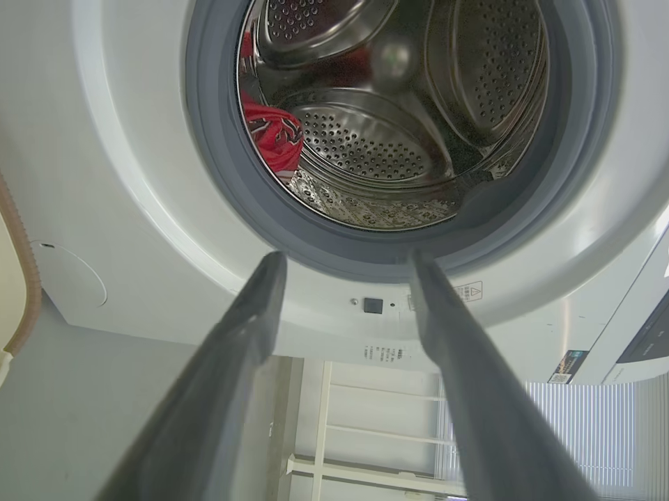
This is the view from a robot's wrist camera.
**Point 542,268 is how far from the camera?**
Point 542,268 sits about 33.6 cm away.

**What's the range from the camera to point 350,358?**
I'd estimate 44.7 cm.

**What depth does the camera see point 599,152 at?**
The camera is 26.4 cm from point 599,152.

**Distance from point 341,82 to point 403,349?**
I'd say 49.6 cm.

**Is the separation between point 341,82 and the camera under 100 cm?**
yes

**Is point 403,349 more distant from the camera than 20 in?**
no

